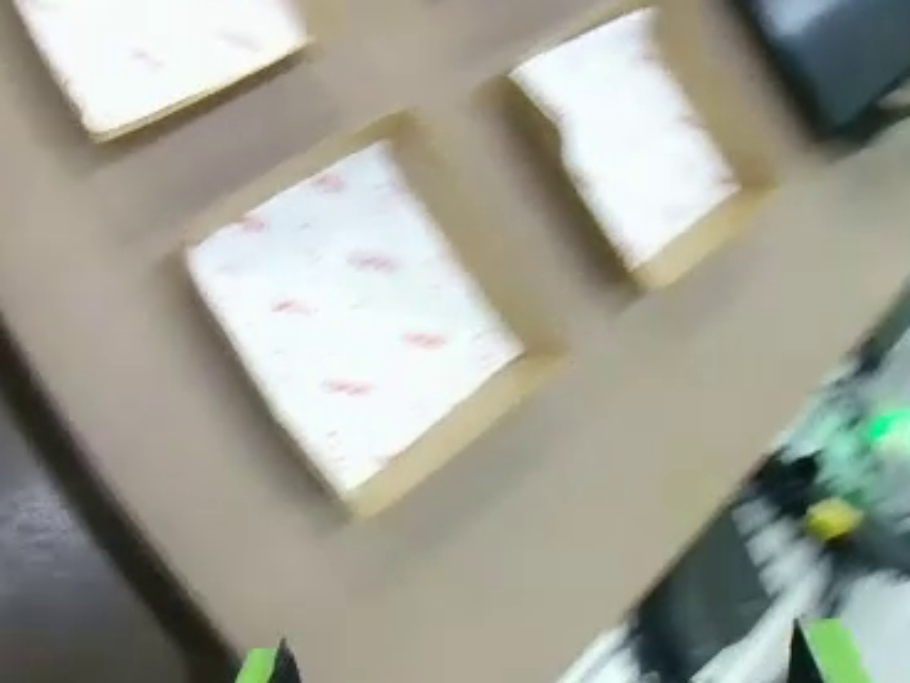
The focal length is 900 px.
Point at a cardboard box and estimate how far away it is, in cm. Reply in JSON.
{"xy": [691, 201], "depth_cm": 53.4}
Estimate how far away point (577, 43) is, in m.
0.49
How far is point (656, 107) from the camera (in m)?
0.53
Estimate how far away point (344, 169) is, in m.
0.42
